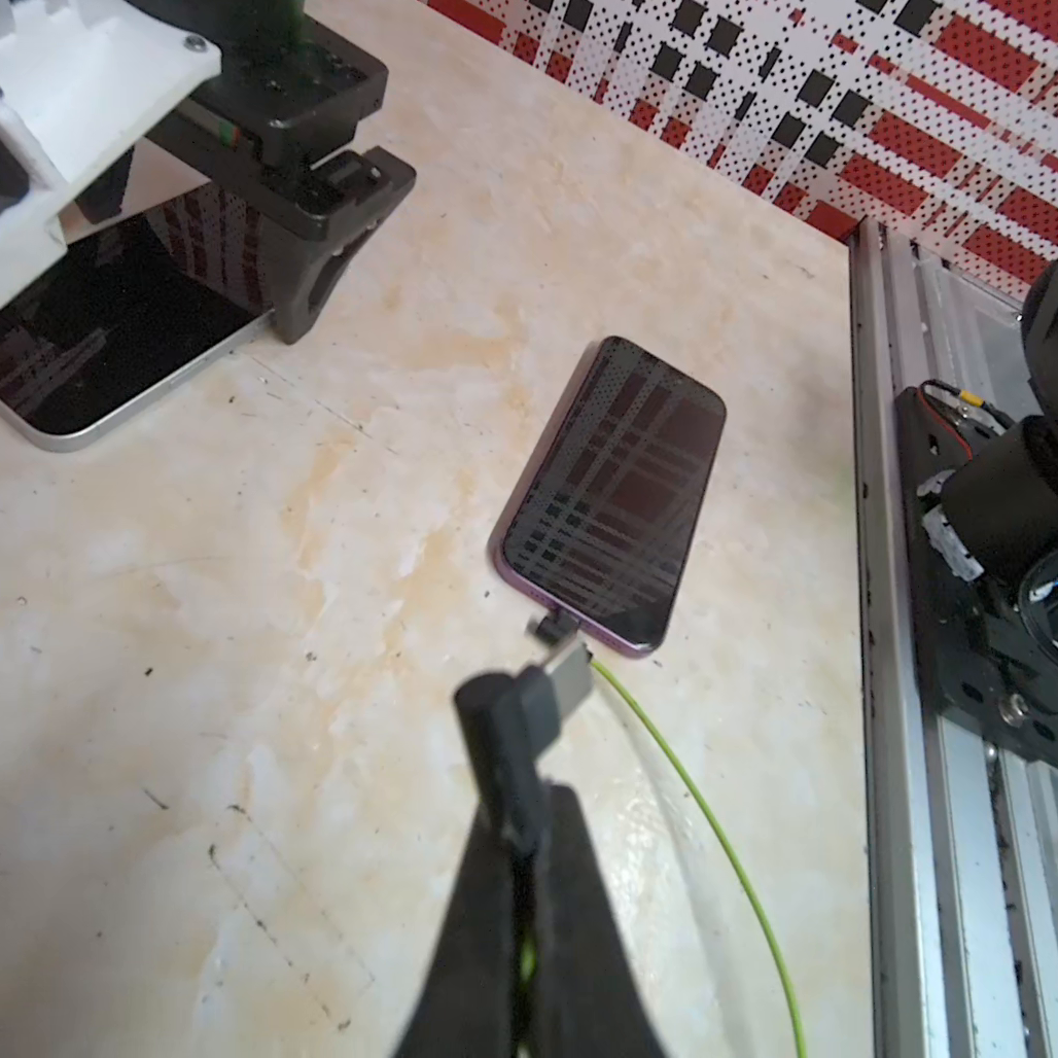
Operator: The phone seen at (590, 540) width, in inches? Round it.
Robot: About 3 inches
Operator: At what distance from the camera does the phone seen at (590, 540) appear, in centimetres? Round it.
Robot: About 28 centimetres
